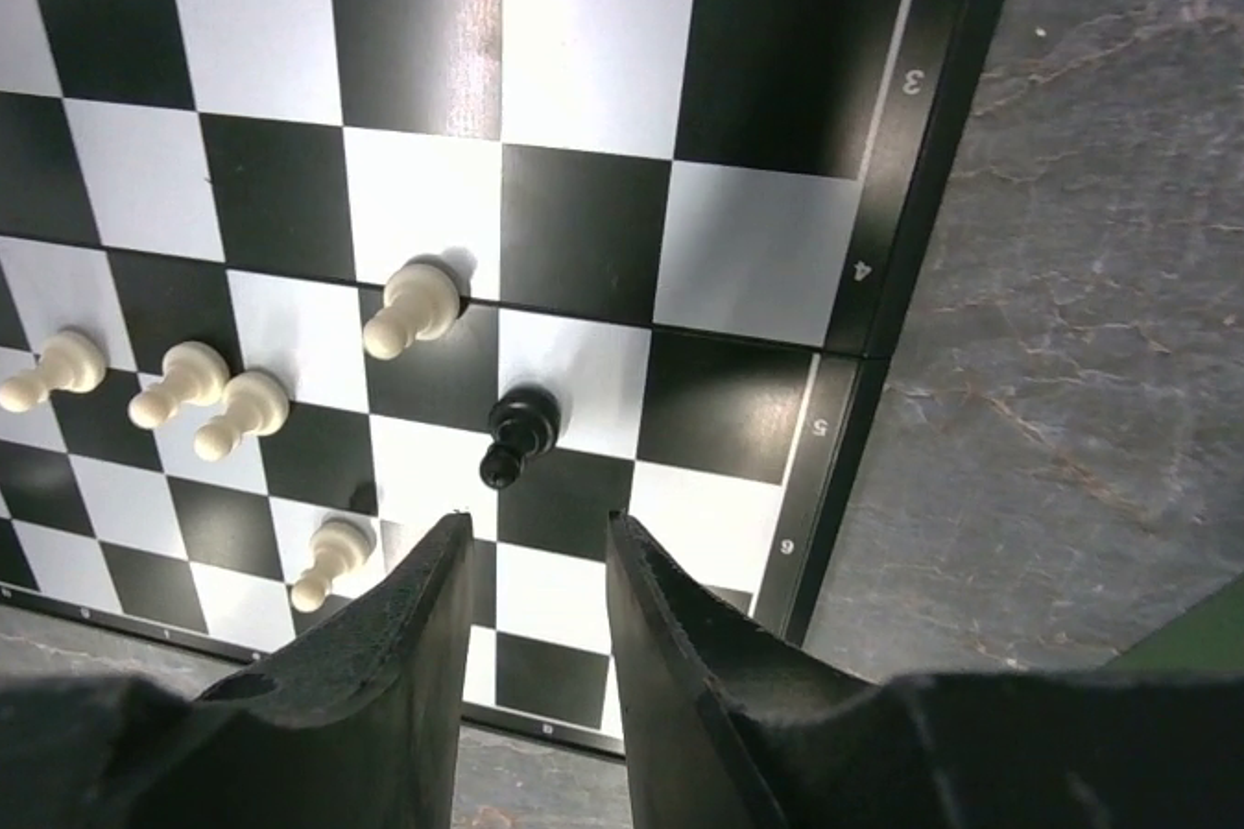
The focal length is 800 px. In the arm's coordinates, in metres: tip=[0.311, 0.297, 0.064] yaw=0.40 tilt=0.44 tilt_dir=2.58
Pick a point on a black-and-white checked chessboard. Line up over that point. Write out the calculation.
Black-and-white checked chessboard: pixel (152, 170)
Where the gripper would land: (578, 445)
Error right in the picture: about -0.092 m
Error up in the picture: about 0.056 m
Picture right, in the arm's axes = (cos(yaw), sin(yaw)) = (cos(0.40), sin(0.40)) = (0.921, 0.389)
Picture up, in the arm's axes = (-sin(yaw), cos(yaw)) = (-0.389, 0.921)
Move = error right * picture right + error up * picture up = -0.092 * (0.921, 0.389) + 0.056 * (-0.389, 0.921) = (-0.107, 0.016) m
Goal = tip + move = (0.311, 0.297) + (-0.107, 0.016) = (0.204, 0.313) m
Length of the move = sqrt((-0.107)^2 + 0.016^2) = 0.108 m
Lined up before moving (within 0.02 m)? 0.108 >= 0.02, so no
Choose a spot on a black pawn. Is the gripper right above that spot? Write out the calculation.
Black pawn: pixel (526, 418)
Where the gripper would land: (578, 445)
Error right in the picture: about -0.010 m
Error up in the picture: about 0.009 m
Picture right, in the arm's axes = (cos(yaw), sin(yaw)) = (cos(0.40), sin(0.40)) = (0.921, 0.389)
Picture up, in the arm's axes = (-sin(yaw), cos(yaw)) = (-0.389, 0.921)
Move = error right * picture right + error up * picture up = -0.010 * (0.921, 0.389) + 0.009 * (-0.389, 0.921) = (-0.013, 0.004) m
Goal = tip + move = (0.311, 0.297) + (-0.013, 0.004) = (0.298, 0.301) m
Length of the move = sqrt((-0.013)^2 + 0.004^2) = 0.014 m
Lined up (within 0.02 m)? 0.014 < 0.02, so yes
